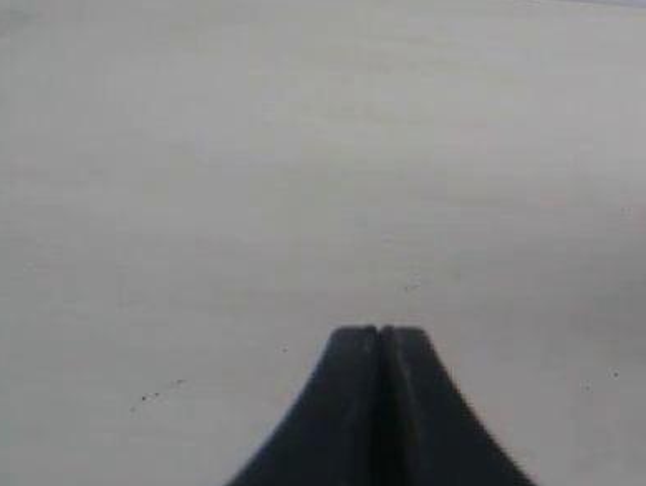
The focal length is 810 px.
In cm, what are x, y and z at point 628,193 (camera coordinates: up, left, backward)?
(2.7, -16.9, -44.1)

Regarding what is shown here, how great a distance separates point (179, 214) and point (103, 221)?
37 millimetres

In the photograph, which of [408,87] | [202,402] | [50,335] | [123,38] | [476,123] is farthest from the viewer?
[123,38]

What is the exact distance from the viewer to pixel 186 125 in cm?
48.8

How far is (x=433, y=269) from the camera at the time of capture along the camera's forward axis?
15.44 inches

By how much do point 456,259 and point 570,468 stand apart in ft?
0.391

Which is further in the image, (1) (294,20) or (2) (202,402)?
(1) (294,20)

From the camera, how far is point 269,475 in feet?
0.264

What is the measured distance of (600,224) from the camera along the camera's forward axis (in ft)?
1.376

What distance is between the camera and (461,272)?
0.390m

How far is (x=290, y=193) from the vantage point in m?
0.437

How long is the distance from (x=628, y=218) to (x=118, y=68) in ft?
1.089

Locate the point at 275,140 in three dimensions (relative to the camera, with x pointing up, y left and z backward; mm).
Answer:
(60, 28, -476)

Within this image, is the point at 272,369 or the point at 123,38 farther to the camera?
the point at 123,38

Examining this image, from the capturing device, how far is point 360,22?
0.597 metres

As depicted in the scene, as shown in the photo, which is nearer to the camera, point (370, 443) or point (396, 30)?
point (370, 443)

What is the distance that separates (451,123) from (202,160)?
0.152 meters

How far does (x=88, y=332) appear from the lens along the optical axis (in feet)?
1.188

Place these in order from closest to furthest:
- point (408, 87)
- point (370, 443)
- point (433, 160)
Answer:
point (370, 443) < point (433, 160) < point (408, 87)

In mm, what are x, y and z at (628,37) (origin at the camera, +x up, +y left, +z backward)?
(153, -228, -587)

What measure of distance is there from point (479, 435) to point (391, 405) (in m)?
0.012

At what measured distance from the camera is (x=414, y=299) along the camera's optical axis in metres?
0.377

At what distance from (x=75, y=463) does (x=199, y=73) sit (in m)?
0.292
